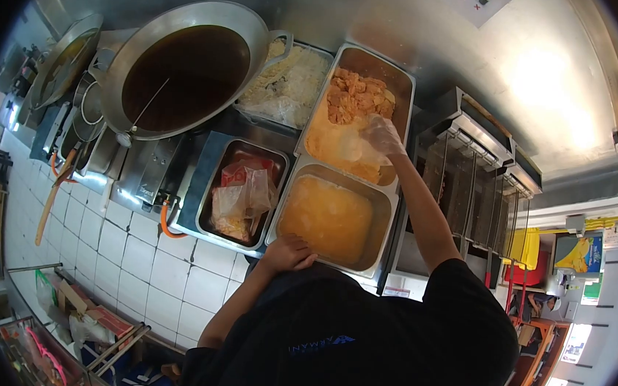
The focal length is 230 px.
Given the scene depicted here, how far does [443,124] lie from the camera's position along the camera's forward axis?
67.8cm

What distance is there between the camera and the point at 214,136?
0.70 metres

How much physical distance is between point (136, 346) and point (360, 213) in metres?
1.78

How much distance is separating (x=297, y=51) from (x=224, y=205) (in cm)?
64.8

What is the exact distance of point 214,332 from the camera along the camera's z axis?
15.23 inches

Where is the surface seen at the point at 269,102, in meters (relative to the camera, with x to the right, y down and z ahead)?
(-0.129, -0.298, 0.692)

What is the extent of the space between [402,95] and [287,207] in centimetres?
66.3

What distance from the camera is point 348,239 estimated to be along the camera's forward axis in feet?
2.27

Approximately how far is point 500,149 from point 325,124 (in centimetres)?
72.6

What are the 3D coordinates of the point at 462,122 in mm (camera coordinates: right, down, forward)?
(643, -304, 749)

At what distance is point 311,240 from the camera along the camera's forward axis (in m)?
0.66

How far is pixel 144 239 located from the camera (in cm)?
131.6

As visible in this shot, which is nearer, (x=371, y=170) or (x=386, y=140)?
(x=386, y=140)

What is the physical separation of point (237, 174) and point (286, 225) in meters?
0.21

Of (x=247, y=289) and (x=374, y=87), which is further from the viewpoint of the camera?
(x=374, y=87)

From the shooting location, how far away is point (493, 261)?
33.23 inches

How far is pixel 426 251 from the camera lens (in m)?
0.43

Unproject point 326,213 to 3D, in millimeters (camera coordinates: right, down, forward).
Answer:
(54, 64, 696)

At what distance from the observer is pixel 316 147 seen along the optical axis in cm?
75.0

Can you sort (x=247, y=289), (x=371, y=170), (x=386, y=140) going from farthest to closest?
(x=371, y=170)
(x=386, y=140)
(x=247, y=289)

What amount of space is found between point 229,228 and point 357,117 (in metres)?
0.60

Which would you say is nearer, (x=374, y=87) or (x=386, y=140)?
(x=386, y=140)

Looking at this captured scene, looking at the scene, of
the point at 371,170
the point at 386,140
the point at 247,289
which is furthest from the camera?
the point at 371,170
